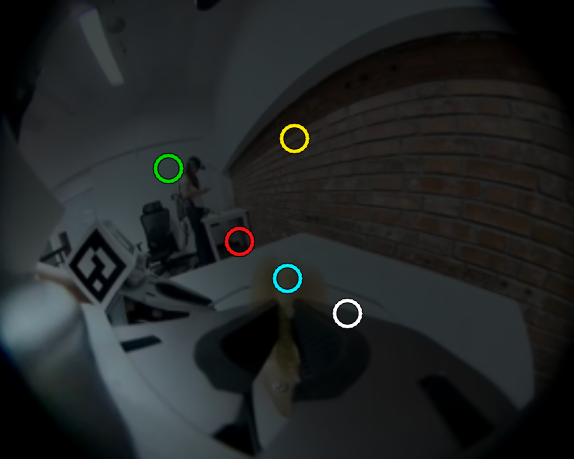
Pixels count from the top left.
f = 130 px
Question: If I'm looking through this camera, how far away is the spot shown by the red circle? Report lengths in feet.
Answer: 8.3

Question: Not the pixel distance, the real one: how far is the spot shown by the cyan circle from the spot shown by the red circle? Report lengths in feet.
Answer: 8.5

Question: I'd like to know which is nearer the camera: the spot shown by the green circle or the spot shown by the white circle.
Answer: spot shown by the white circle

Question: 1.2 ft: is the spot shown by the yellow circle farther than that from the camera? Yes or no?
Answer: yes

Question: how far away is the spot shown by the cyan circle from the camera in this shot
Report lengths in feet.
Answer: 0.4

